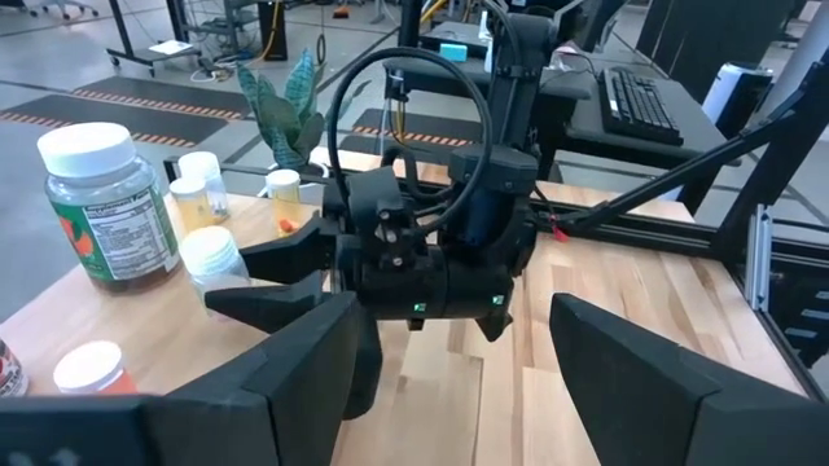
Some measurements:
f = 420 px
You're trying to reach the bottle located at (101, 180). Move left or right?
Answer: left
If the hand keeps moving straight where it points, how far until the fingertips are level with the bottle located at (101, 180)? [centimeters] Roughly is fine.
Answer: 17
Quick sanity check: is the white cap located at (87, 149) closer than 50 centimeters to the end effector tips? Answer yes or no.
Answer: yes
